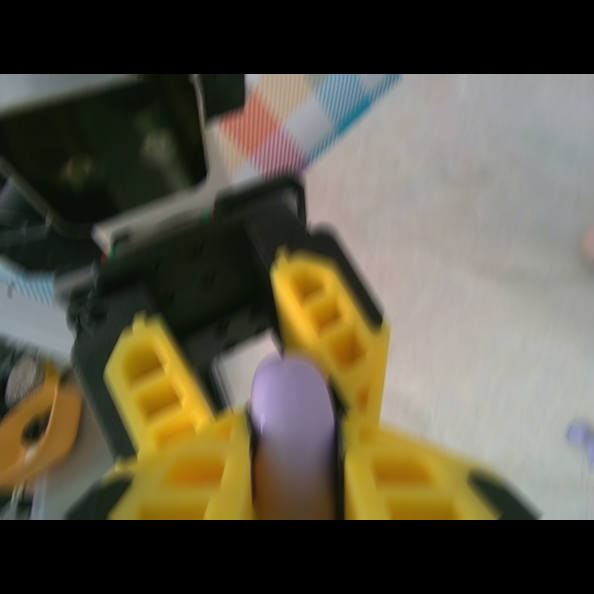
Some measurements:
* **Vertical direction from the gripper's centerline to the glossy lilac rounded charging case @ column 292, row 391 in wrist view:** up
